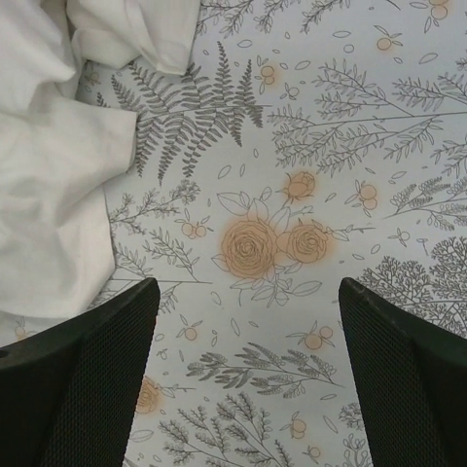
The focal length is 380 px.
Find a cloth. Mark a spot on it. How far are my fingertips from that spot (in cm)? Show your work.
Where the fingertips would meet: at (247, 287), depth ~ 14.9 cm
Cloth: at (116, 33), depth ~ 27.1 cm
Forward = object depth - fingertip depth = 27.1 - 14.9 = 12.2 cm
Right of the fingertips ~ -9.6 cm
Down from the fingertips ~ -16.6 cm
Straight-line distance = sqrt(forward**2 + right**2 + down**2) = sqrt(12.2**2 + (-9.6)**2 + (-16.6)**2) = 22.7 cm
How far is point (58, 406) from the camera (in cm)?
7.5
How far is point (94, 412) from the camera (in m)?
0.09
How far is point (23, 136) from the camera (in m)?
0.28
